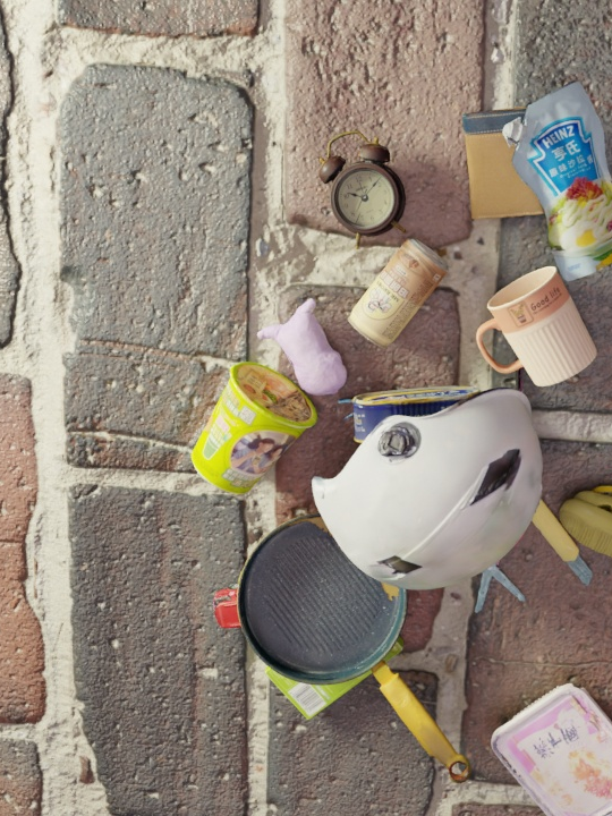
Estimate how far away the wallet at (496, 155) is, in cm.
112.8
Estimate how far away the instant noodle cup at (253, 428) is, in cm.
117.9
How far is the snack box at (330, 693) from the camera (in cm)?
127.7
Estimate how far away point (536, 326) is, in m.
1.10
